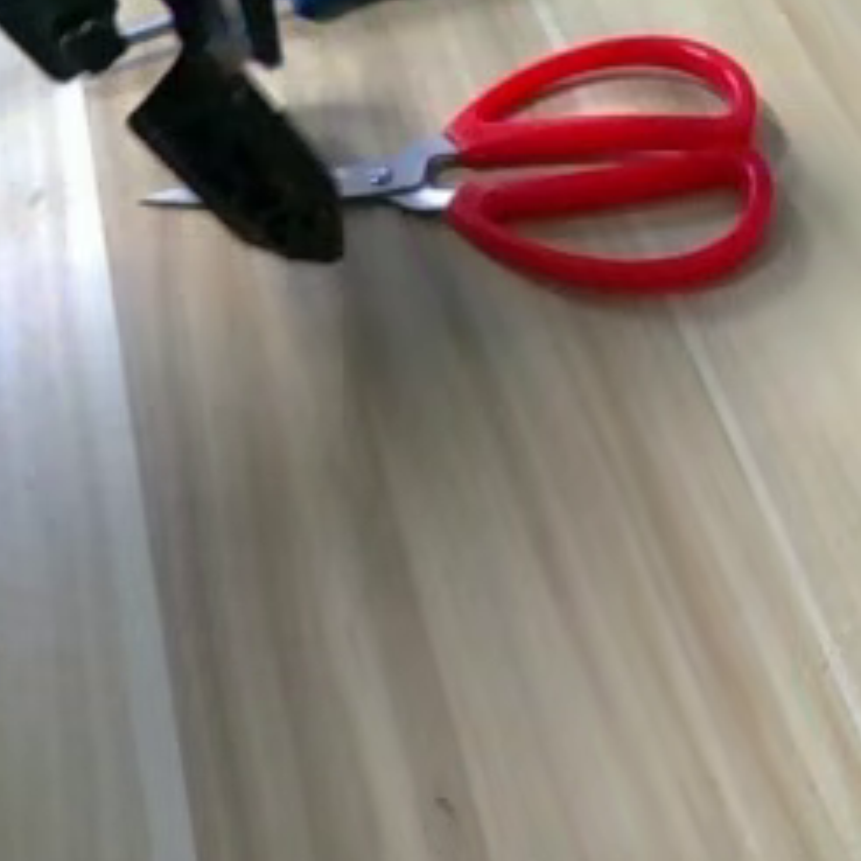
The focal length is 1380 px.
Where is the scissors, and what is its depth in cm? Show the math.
Position in the image: (642, 155)
Opposite edges: (411, 209), (751, 144)
Span in the image = sqrt((751 - 411)^2 + (209 - 144)^2) = 346 px
Physical span: about 8.8 cm
Depth = focal length * physical span / span in the image = 1380 * 8.8 / 346 = 35.1 cm
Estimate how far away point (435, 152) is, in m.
0.363
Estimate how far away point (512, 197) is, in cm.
34.8
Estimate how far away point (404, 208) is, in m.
0.357
